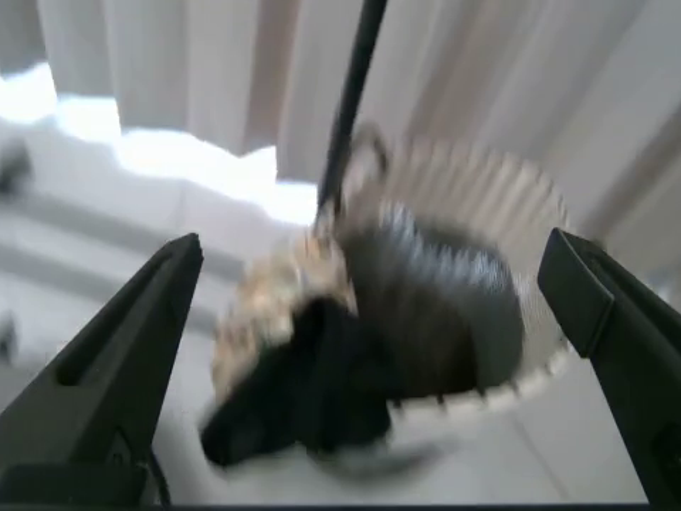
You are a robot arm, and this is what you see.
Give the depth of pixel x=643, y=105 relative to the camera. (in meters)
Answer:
Along the camera's viewing axis, pixel x=643, y=105 is 0.874 m out.
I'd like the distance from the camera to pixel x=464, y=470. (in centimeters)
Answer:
Relative to the camera, pixel x=464, y=470 sits at a depth of 88.4 cm.
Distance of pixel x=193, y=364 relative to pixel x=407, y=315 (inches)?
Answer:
The segment joining pixel x=407, y=315 and pixel x=193, y=364 has a length of 17.2 in.
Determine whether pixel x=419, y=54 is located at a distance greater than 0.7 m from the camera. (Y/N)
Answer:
Y
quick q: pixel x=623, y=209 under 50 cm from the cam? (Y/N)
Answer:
N
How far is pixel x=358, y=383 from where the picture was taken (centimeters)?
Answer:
Seen from the camera, pixel x=358, y=383 lies at a depth of 40.0 cm.
